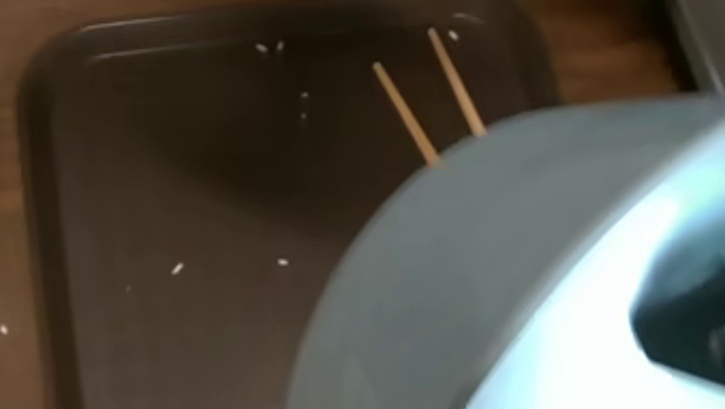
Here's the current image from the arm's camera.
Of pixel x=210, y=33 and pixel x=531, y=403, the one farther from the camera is pixel x=210, y=33.
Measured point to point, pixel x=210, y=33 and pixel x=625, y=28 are 10.2 inches apart.
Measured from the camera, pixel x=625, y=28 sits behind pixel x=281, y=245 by 3.2 inches.
